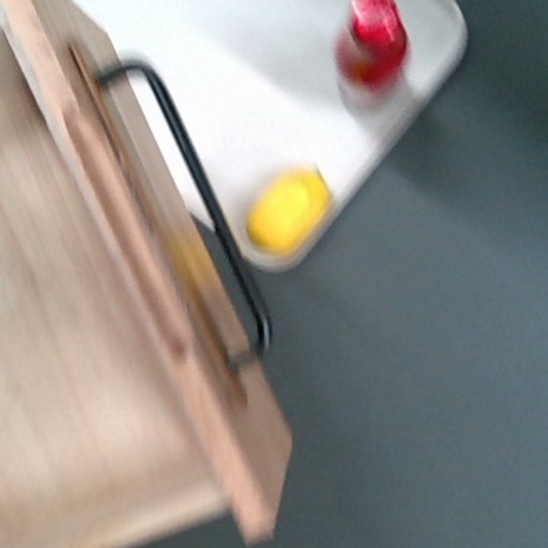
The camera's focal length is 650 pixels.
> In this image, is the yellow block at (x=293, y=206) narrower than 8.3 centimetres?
yes
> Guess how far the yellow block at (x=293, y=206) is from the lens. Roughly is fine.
Roughly 54 centimetres.
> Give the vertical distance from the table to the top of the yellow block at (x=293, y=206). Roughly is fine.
Its top is 4 centimetres up.
